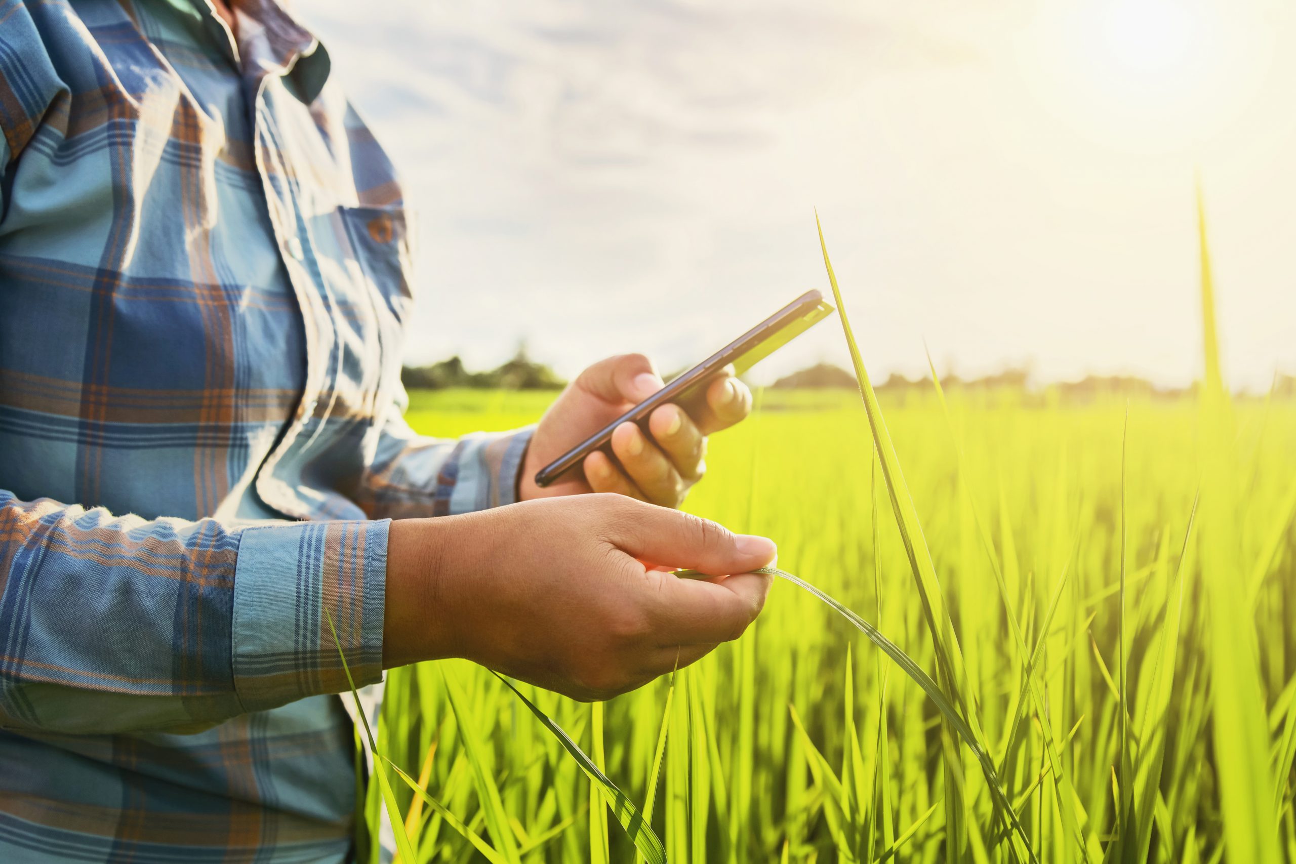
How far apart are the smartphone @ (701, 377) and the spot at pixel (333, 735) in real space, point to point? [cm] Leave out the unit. 23.4
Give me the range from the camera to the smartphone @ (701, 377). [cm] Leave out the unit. 40.8
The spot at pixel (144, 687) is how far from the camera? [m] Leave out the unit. 0.283
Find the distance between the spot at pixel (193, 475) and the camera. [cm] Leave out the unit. 37.2
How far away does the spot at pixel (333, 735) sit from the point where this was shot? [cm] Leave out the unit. 41.7
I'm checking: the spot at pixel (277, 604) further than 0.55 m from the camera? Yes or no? no
